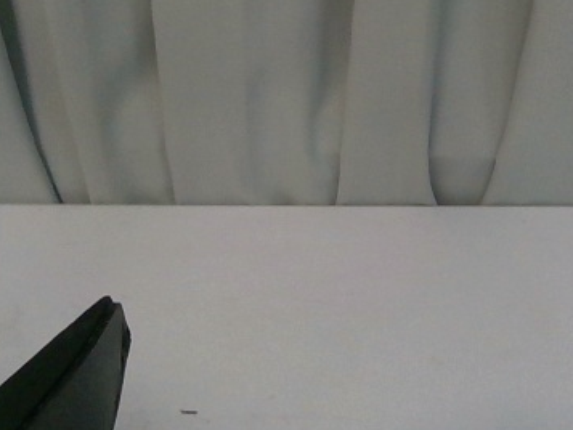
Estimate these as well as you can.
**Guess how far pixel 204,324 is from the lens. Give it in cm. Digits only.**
45.8

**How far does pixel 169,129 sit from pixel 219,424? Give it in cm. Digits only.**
23.1

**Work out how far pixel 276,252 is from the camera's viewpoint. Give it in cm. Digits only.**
52.0

